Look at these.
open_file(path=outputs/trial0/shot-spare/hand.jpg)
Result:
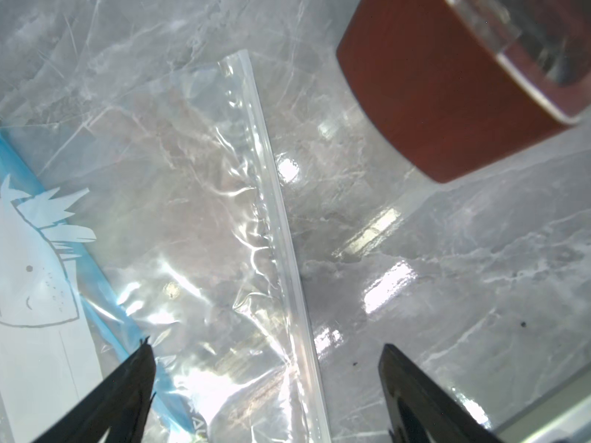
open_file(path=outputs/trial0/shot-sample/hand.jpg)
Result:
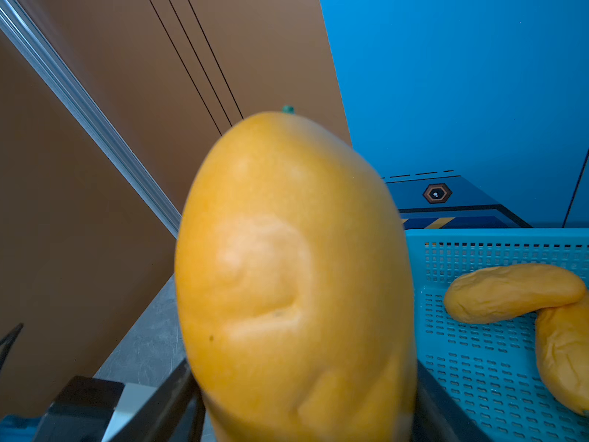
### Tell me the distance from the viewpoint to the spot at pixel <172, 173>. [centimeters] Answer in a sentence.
From the lens, the spot at pixel <172, 173> is about 68.6 cm away.

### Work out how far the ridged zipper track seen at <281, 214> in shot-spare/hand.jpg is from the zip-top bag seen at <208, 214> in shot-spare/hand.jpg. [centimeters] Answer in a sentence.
The real-world distance between the ridged zipper track seen at <281, 214> in shot-spare/hand.jpg and the zip-top bag seen at <208, 214> in shot-spare/hand.jpg is approximately 4.7 cm.

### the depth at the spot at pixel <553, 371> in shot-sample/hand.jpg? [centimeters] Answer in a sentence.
The distance from the camera to the spot at pixel <553, 371> in shot-sample/hand.jpg is 26.9 cm.

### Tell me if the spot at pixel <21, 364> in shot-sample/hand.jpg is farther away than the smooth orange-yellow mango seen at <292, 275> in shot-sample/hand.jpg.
Yes.

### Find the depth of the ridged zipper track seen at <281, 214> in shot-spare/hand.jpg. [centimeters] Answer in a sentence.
Measured from the camera, the ridged zipper track seen at <281, 214> in shot-spare/hand.jpg is 15.2 cm away.

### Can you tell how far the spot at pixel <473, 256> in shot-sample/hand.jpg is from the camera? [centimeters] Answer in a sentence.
From the lens, the spot at pixel <473, 256> in shot-sample/hand.jpg is about 38.2 cm away.

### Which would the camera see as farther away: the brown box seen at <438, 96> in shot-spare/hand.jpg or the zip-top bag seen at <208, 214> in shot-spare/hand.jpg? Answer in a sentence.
Comparing how far the brown box seen at <438, 96> in shot-spare/hand.jpg and the zip-top bag seen at <208, 214> in shot-spare/hand.jpg are from the camera, the farther is the zip-top bag.

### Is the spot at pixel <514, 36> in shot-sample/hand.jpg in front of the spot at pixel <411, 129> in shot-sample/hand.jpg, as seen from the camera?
Yes.

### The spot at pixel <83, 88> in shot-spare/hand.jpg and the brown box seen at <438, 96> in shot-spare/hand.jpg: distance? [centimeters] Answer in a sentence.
Taking depth into account, the spot at pixel <83, 88> in shot-spare/hand.jpg and the brown box seen at <438, 96> in shot-spare/hand.jpg are 20.8 cm apart.

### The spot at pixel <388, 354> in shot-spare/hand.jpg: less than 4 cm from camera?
No.

